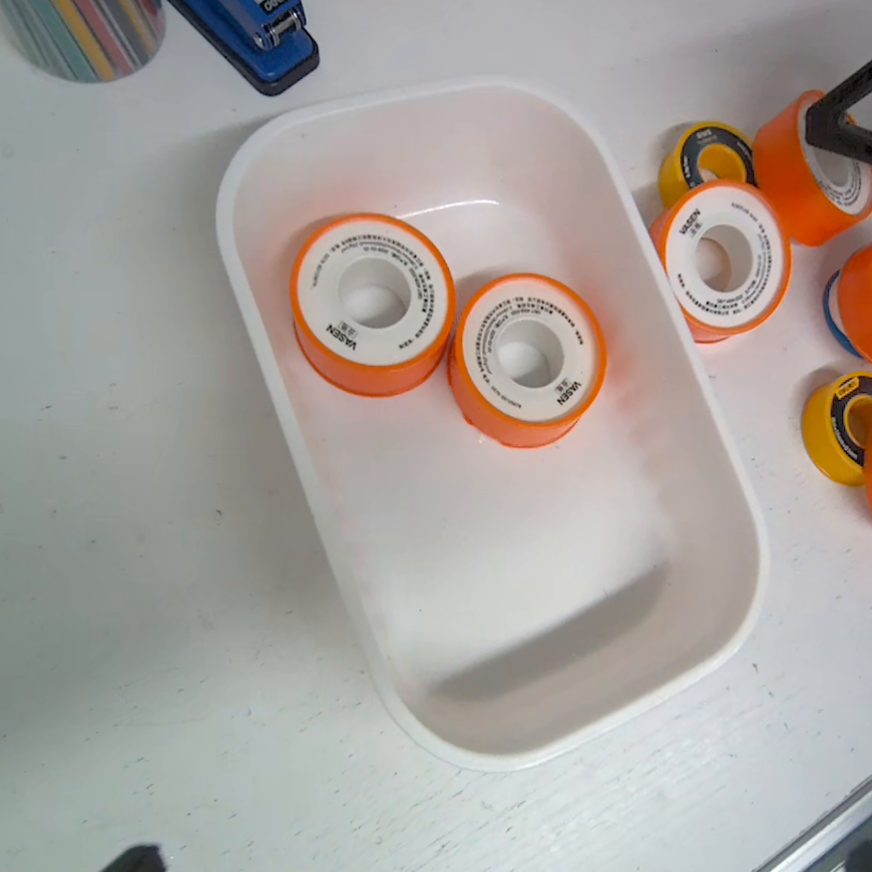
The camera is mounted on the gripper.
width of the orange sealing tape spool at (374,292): 67 millimeters
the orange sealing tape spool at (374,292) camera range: 300 millimeters
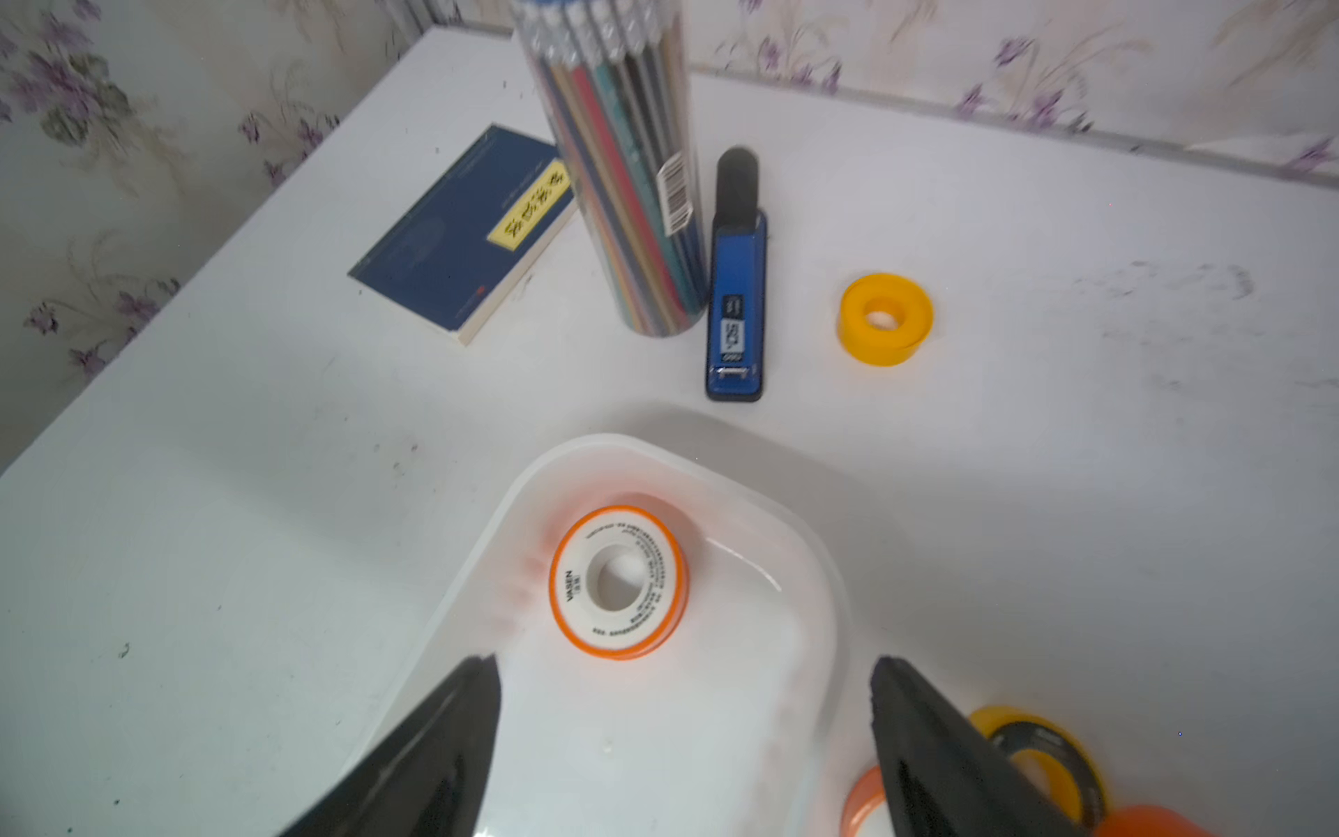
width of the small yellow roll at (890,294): 55 millimeters
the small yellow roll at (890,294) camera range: 303 millimeters
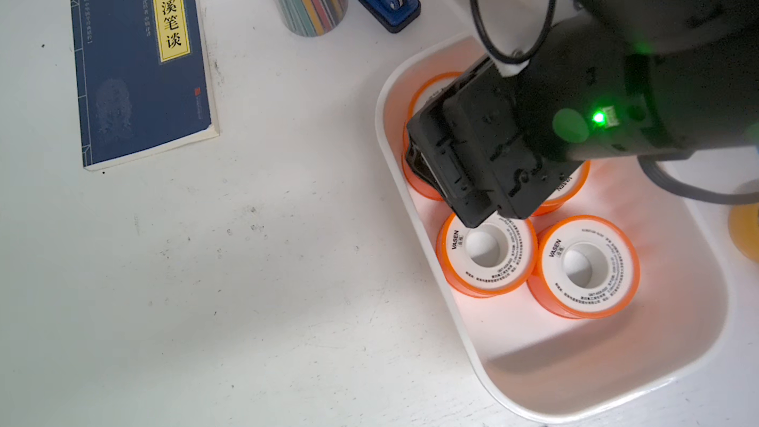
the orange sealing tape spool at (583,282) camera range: 276 millimeters
